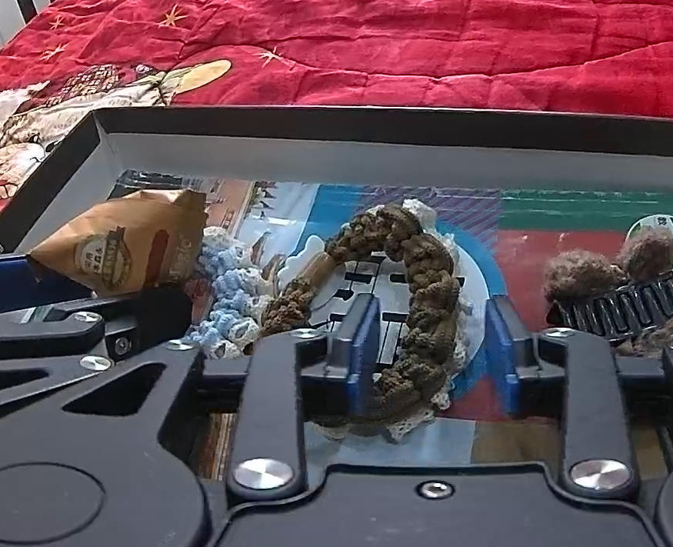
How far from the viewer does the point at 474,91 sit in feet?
0.868

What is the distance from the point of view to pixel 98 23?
0.463m

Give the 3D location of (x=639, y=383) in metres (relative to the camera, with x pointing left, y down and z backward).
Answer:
(-0.045, 0.018, -0.078)

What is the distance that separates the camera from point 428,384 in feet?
0.504

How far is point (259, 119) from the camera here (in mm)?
229

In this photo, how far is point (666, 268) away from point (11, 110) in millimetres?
432

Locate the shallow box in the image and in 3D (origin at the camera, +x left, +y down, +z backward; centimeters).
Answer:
(469, 127), at (-4.8, -5.3, -20.0)

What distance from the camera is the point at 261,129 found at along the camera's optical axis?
0.231 metres

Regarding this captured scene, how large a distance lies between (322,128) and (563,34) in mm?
171

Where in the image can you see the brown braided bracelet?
(419, 300)

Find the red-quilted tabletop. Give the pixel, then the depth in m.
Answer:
(477, 23), 0.314 m

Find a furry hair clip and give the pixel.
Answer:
[623, 292]

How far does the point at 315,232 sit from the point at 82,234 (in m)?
0.088

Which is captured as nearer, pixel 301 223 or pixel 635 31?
pixel 301 223

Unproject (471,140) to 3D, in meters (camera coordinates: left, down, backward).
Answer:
(-0.049, -0.048, -0.202)

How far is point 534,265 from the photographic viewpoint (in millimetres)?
184

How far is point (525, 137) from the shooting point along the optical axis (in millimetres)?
194

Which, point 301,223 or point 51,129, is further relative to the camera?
point 51,129

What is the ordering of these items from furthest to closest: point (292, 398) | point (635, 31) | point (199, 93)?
1. point (199, 93)
2. point (635, 31)
3. point (292, 398)

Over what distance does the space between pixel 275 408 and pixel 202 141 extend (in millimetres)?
191

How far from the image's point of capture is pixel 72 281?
171mm
